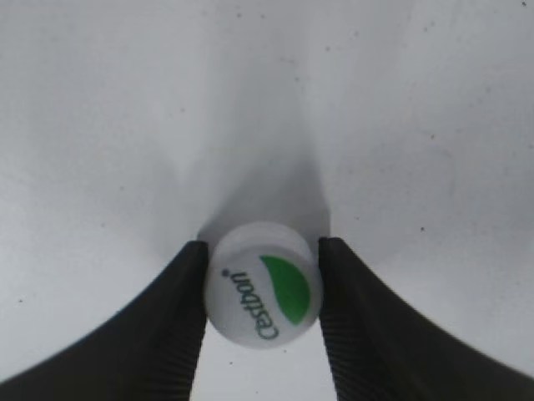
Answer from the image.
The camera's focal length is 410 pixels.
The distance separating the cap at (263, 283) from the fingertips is 1.7cm.
